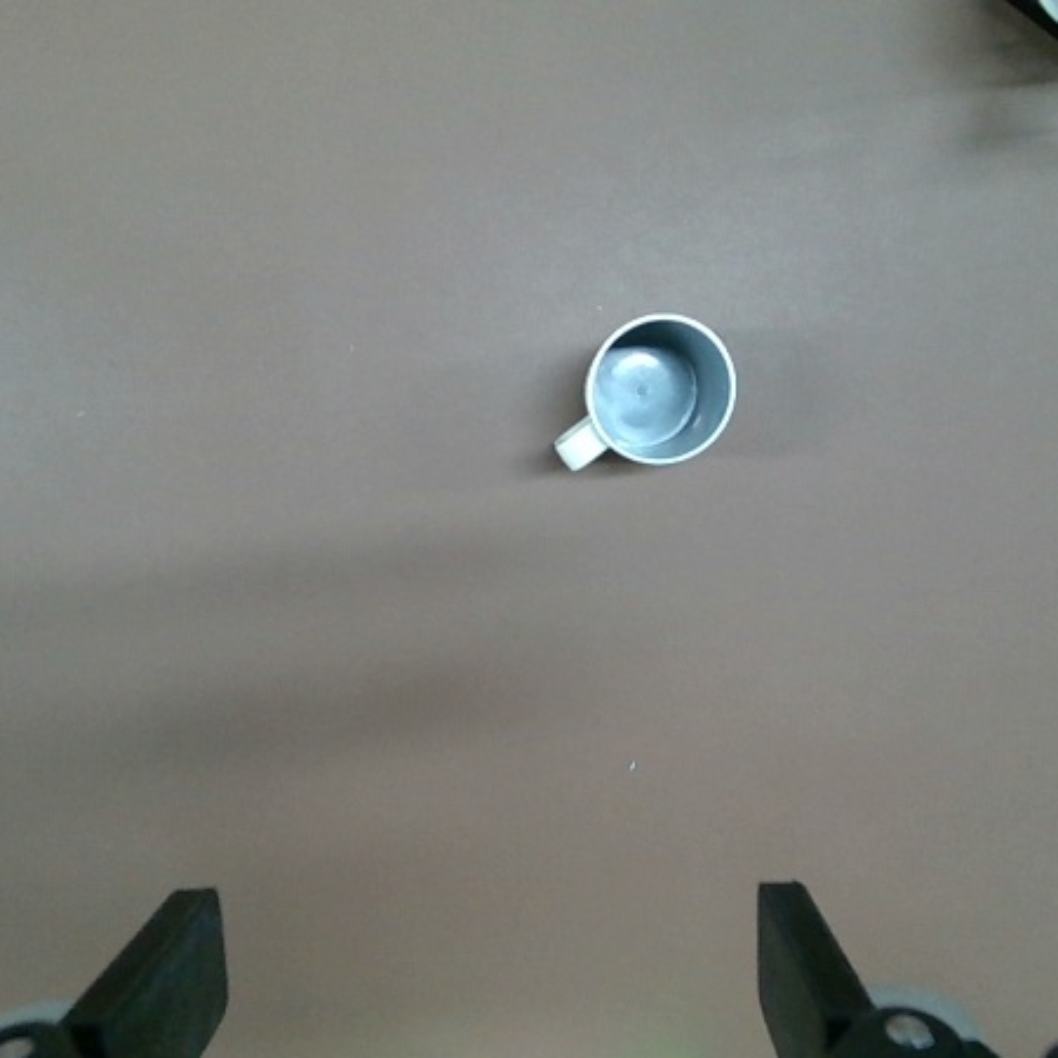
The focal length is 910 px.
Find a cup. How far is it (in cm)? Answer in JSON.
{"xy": [659, 386], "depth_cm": 59.2}
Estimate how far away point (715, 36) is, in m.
0.554
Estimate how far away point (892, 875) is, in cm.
66.4
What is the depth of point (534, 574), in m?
0.619
